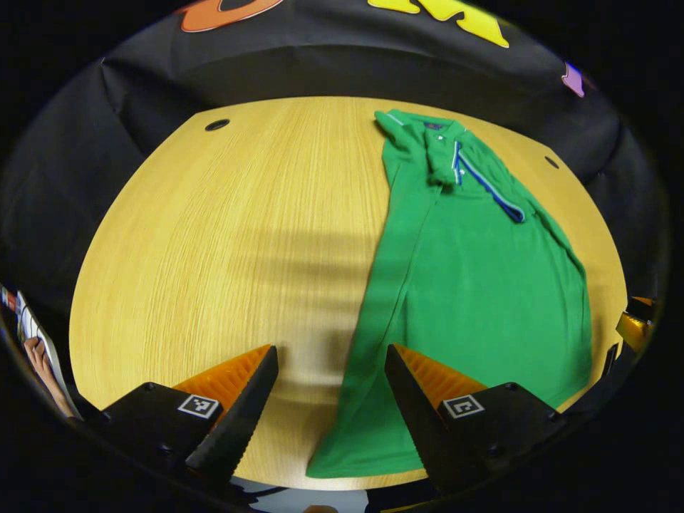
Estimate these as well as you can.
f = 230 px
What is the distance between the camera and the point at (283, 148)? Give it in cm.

27.5 cm

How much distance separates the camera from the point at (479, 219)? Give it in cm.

21.7 cm

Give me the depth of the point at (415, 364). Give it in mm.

113 mm

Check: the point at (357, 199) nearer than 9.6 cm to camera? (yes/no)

no

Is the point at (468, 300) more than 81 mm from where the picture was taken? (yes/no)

yes

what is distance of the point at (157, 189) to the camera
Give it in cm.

24.0 cm

